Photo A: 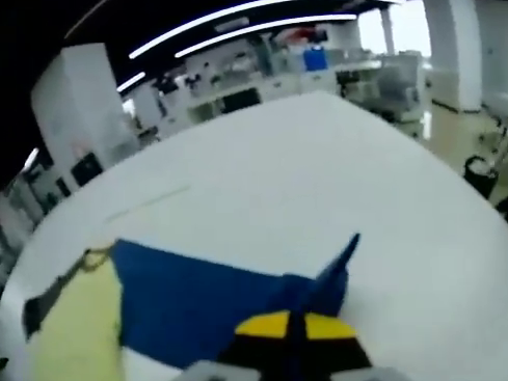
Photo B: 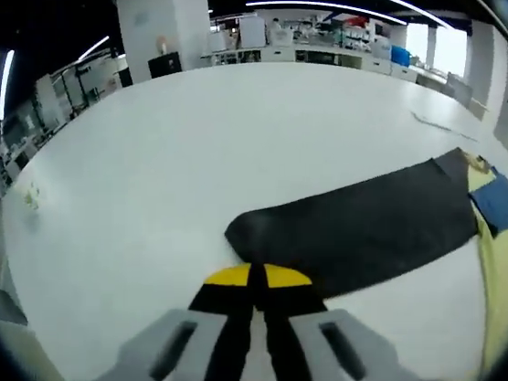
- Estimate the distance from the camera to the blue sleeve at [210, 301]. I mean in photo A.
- 0.20 metres
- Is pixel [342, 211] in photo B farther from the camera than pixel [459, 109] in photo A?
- no
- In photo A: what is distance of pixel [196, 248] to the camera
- 0.27 metres
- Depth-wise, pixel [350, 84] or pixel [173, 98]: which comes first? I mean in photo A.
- pixel [173, 98]
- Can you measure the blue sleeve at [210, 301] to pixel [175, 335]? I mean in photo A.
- 0.05 metres
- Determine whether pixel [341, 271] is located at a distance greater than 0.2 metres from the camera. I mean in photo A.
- no
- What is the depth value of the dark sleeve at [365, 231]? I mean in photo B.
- 0.14 metres
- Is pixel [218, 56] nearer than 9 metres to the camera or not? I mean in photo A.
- yes
